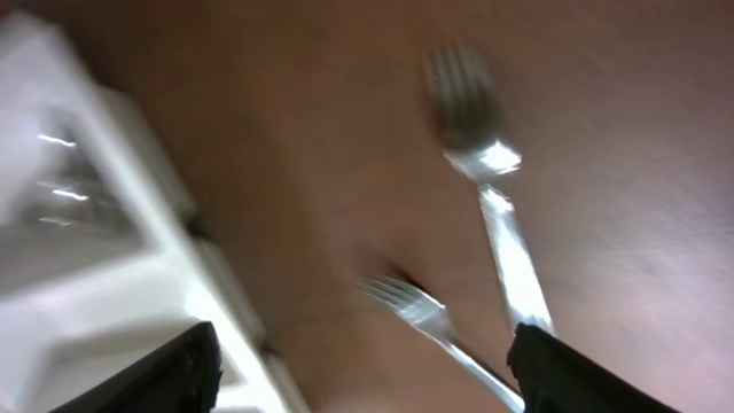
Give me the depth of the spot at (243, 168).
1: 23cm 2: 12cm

1

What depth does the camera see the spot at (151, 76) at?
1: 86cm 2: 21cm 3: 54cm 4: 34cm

2

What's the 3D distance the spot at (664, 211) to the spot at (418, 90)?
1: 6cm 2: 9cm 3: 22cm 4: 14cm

4

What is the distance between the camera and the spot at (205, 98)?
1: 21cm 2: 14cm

1

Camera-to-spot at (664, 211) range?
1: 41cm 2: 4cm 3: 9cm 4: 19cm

4

